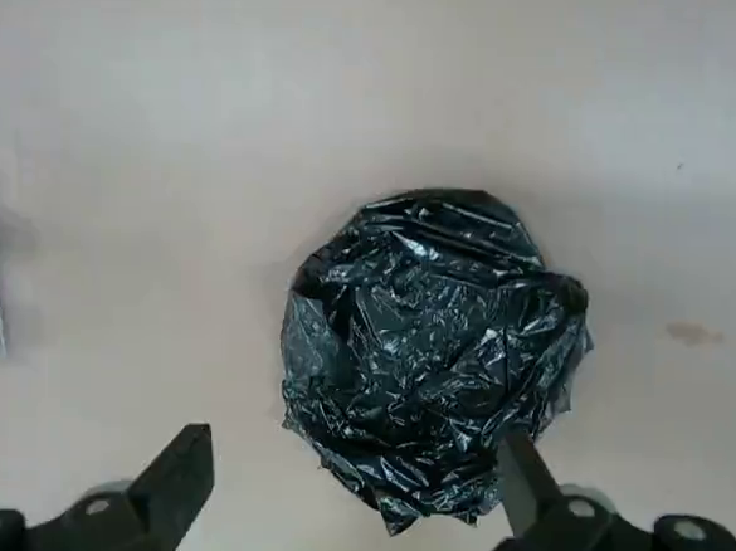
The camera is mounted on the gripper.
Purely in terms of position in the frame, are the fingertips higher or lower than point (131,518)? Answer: The fingertips are higher in the frame.
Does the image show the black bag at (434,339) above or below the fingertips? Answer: The black bag at (434,339) appears above the fingertips in the image.
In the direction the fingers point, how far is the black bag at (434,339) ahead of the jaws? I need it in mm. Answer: Roughly 399 mm.
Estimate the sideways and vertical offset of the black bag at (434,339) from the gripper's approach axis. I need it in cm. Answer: Go 5.9 cm to the right and 7.2 cm down.
